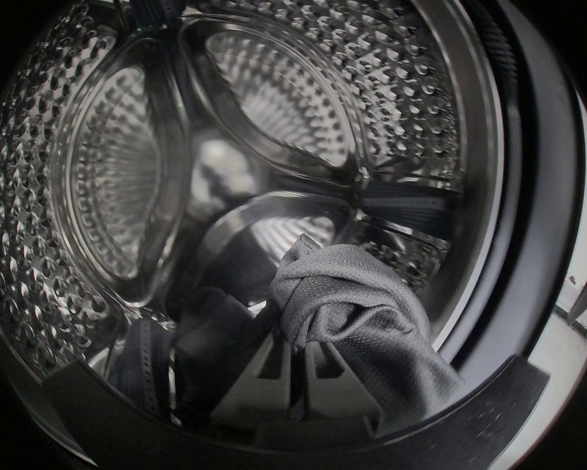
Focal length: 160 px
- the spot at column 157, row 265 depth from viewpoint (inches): 7
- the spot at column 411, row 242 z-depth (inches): 8
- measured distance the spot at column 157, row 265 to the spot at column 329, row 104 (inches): 15
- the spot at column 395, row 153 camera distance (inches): 8
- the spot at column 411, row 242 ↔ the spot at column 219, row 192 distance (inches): 11
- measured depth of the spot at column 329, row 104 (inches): 10
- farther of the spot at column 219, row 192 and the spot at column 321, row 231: spot at column 321, row 231
